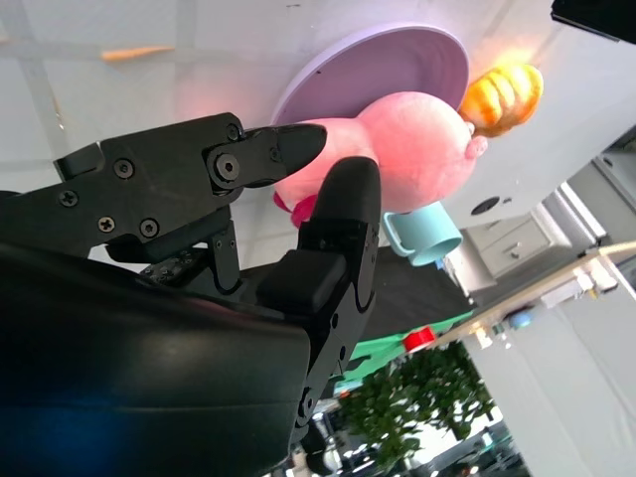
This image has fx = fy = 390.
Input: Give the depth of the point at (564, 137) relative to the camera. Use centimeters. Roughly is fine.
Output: 62cm.
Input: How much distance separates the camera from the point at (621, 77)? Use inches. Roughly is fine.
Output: Close to 20in.
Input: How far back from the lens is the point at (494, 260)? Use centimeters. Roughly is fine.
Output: 215cm or so.
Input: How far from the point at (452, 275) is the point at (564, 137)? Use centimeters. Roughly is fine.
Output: I'd say 67cm.
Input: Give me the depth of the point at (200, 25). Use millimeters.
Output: I'd estimate 244mm.
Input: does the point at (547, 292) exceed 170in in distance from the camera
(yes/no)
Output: no
